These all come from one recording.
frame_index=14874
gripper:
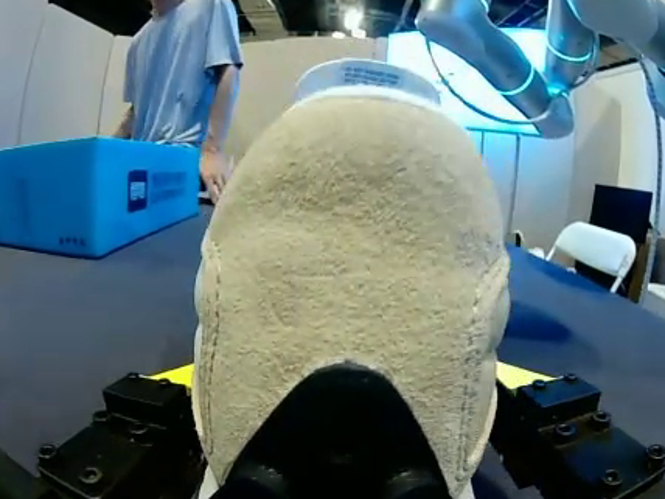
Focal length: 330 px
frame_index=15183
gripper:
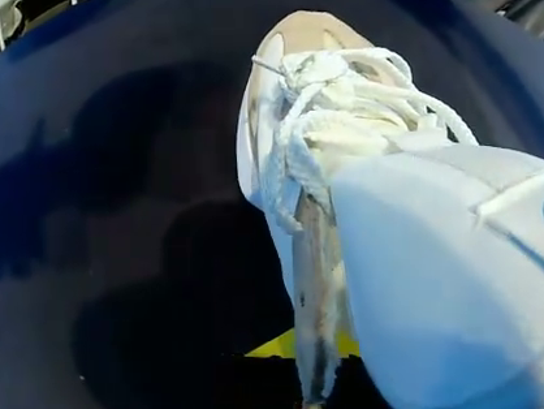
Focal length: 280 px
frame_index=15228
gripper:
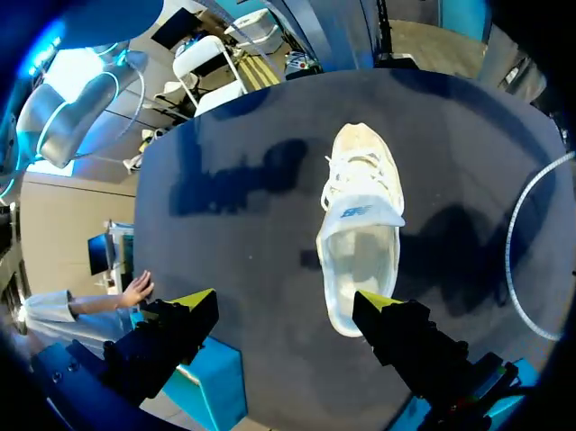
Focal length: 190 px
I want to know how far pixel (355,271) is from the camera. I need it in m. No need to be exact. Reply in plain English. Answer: Somewhere near 0.2 m.
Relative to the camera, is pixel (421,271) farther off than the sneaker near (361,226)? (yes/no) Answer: yes
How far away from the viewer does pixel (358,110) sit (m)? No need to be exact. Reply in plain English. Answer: Close to 0.3 m.
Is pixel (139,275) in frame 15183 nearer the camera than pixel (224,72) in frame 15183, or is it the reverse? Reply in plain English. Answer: Pixel (139,275) in frame 15183 is in front.
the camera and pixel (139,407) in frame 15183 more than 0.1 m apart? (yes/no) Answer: yes
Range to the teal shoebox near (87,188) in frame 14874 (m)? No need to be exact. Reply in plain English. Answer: Approximately 0.3 m.
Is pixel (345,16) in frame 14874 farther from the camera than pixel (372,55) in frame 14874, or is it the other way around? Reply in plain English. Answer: I think pixel (345,16) in frame 14874.
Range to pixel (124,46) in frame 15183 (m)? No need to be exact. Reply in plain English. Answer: It's roughly 0.2 m from the lens.
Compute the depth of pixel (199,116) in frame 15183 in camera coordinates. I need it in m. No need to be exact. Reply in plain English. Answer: Maybe 0.2 m.
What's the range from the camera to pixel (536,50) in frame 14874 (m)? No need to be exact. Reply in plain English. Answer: It's roughly 1.3 m from the lens.
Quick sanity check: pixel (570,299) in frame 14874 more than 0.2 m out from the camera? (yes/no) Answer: yes
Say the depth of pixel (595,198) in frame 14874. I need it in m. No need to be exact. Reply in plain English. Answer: Roughly 2.0 m from the viewpoint.
